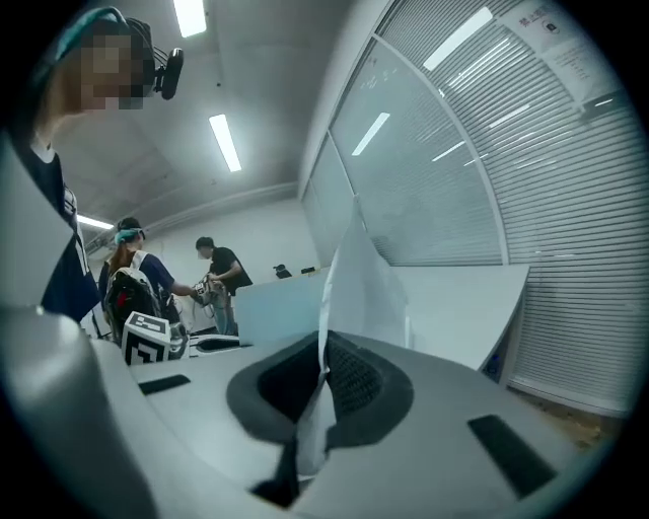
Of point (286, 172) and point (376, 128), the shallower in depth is point (376, 128).
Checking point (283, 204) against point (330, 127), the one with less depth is point (330, 127).
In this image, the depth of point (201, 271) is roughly 3.08 meters.
